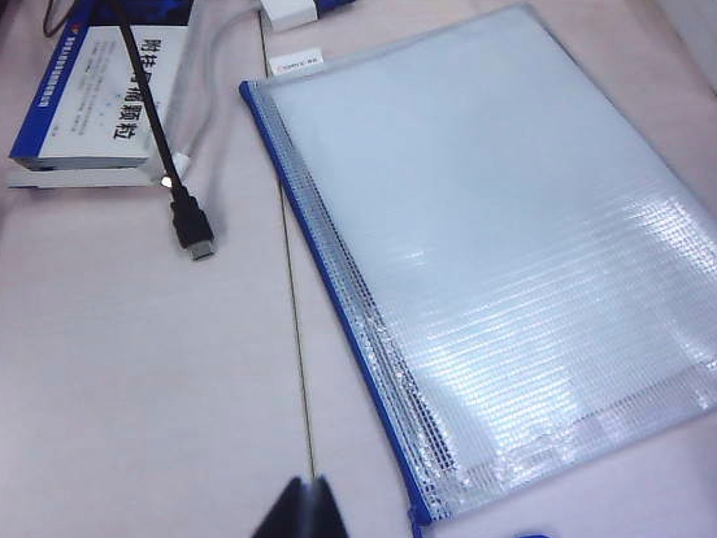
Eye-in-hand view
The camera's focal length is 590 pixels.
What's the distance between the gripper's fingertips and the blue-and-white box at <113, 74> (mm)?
About 403mm.
